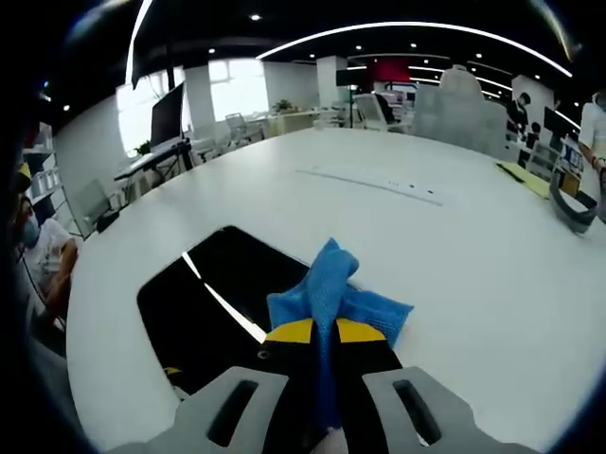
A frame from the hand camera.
[request] Is pixel x=253, y=134 nearer the camera than pixel x=402, y=279, or is it the reverse?
[reply] Pixel x=402, y=279
[request] Who's closer to the camera, pixel x=333, y=106 or pixel x=455, y=366?
[reply] Pixel x=455, y=366
[request] What's the depth of pixel x=325, y=217 in this frame?
[reply] About 24.9 cm
[request] Tell me if pixel x=244, y=125 is nearer to the camera than 200 cm.
[reply] No
[request] Estimate how far from the lens pixel x=374, y=298 is.
[reply] About 11.6 cm
[request] From pixel x=325, y=217, how far is pixel x=333, y=106?
[reply] About 448.6 cm
